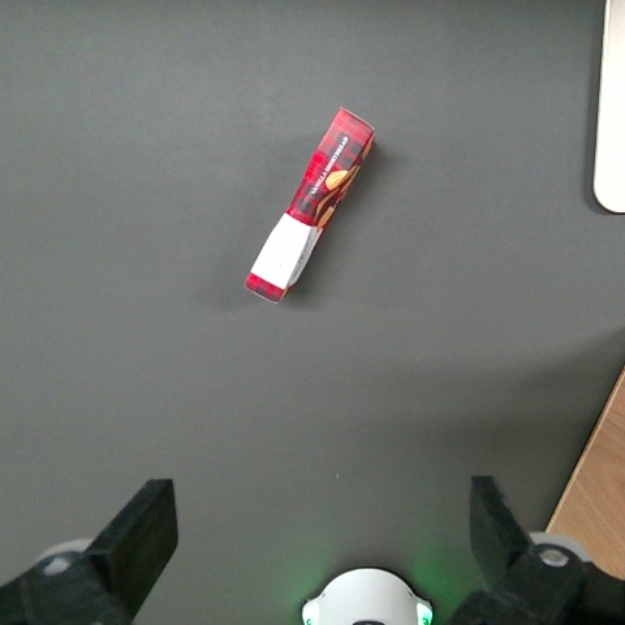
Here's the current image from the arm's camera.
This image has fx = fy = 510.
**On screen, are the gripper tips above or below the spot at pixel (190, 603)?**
above

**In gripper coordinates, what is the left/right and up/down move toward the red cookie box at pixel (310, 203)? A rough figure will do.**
left: 0.03 m and up: 0.11 m

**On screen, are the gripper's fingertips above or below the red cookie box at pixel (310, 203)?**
below

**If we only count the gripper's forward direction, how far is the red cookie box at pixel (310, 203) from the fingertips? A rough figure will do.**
0.38 m

